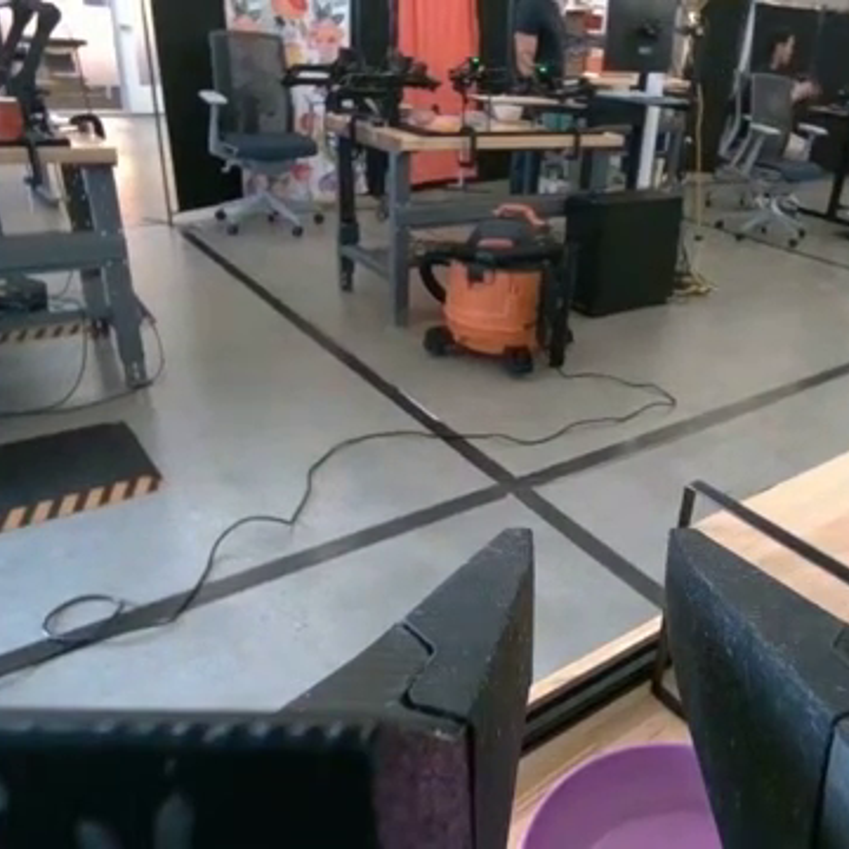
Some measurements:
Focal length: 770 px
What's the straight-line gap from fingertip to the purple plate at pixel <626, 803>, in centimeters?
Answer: ~40.4cm
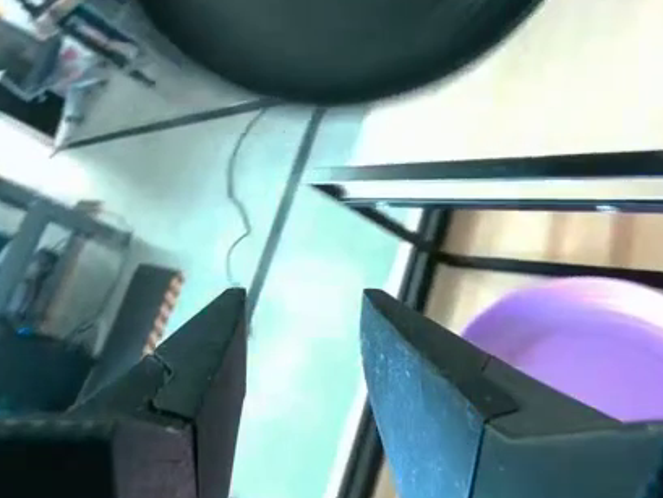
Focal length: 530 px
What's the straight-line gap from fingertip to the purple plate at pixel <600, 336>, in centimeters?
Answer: ~31.8cm
